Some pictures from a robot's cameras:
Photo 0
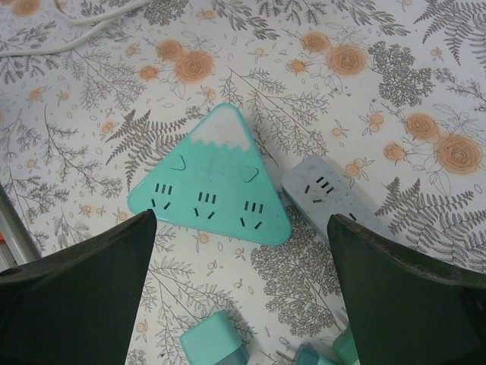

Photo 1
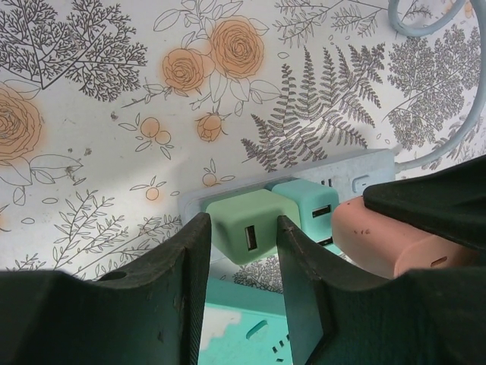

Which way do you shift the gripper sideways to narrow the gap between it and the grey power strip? right
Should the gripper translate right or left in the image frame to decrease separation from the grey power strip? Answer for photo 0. right
